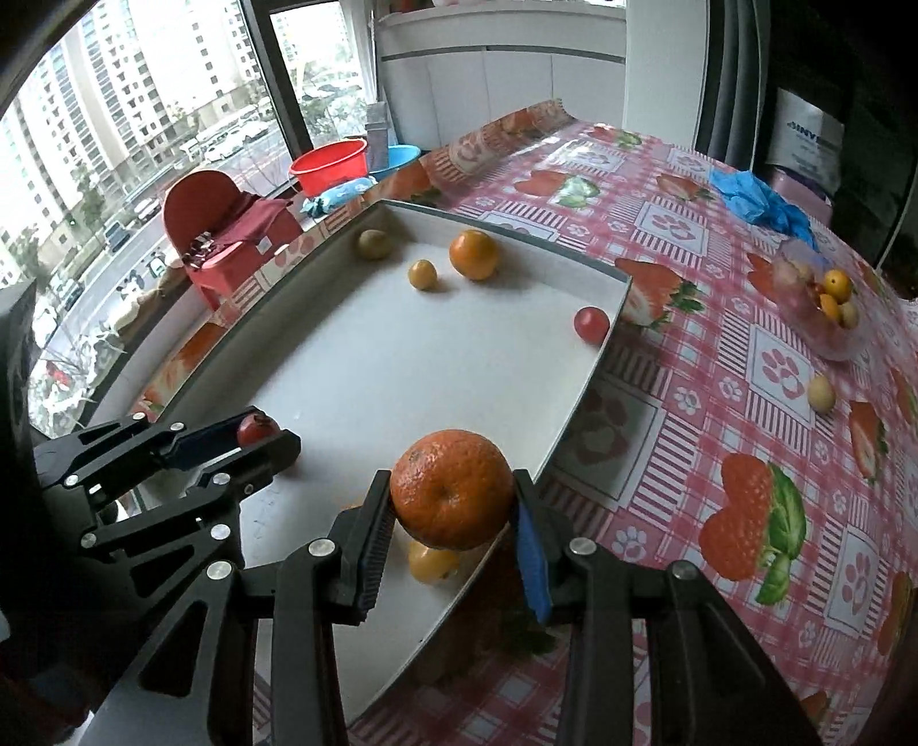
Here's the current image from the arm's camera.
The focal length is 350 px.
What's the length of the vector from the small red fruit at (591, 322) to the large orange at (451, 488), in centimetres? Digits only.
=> 14.5
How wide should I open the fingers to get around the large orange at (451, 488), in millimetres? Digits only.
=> 36
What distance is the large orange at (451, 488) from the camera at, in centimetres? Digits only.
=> 9.6
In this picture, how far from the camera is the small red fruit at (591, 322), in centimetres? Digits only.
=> 19.4
